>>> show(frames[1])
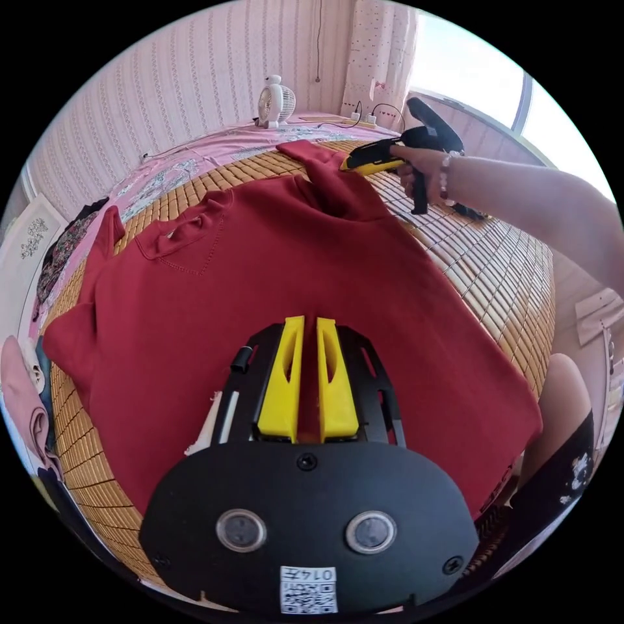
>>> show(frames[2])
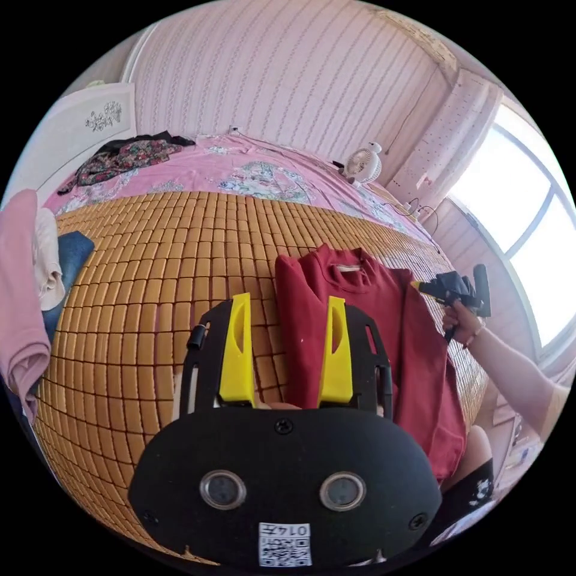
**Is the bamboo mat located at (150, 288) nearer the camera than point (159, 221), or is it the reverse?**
The bamboo mat located at (150, 288) is closer.

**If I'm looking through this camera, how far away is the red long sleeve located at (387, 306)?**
It's 0.346m away.

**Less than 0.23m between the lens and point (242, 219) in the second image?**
Nope.

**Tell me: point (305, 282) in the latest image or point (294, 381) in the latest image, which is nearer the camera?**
It's point (294, 381) in the latest image.

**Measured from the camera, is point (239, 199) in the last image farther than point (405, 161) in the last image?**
Nope.

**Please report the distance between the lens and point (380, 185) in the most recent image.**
Around 1.439m.

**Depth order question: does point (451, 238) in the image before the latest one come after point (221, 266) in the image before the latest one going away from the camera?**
Yep.

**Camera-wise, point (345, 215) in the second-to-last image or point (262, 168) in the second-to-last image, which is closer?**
Point (345, 215) in the second-to-last image sits closer.

